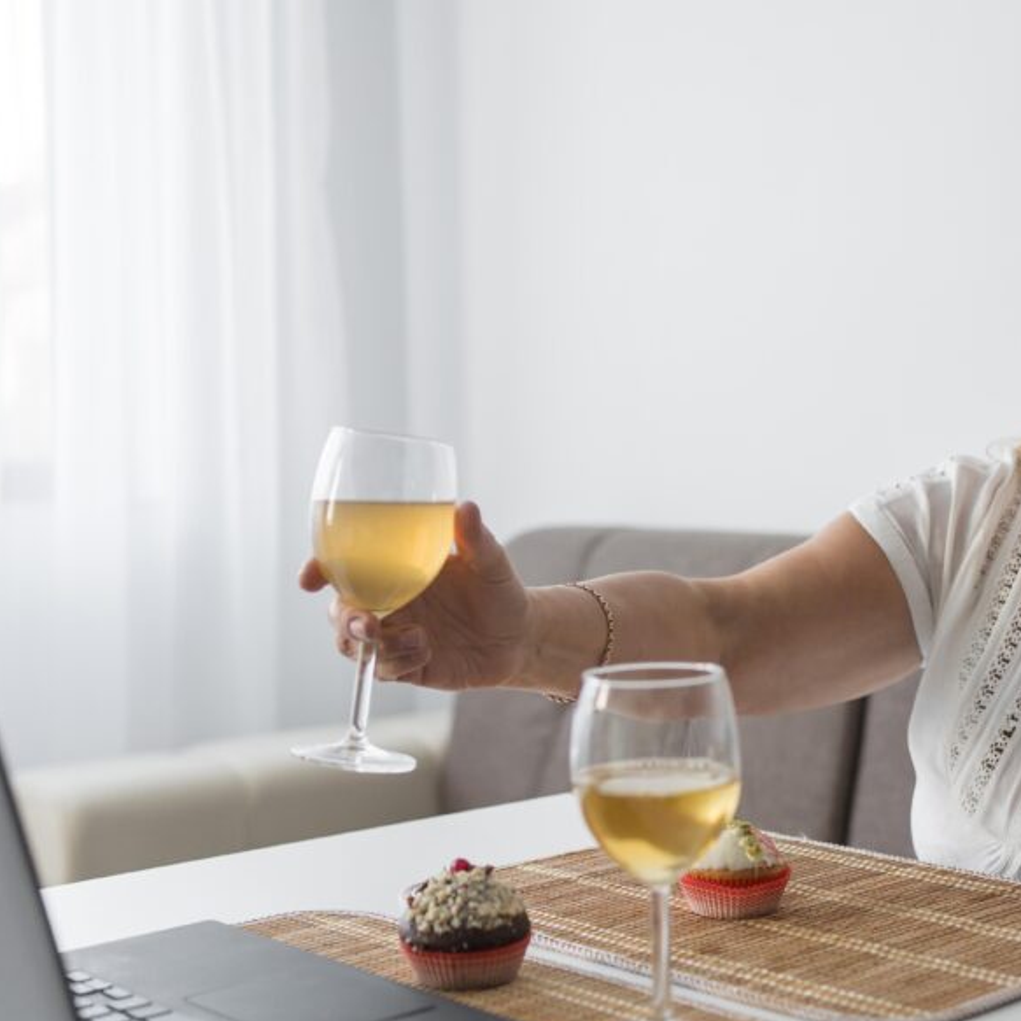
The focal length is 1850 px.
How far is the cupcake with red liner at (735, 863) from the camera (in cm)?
124.8
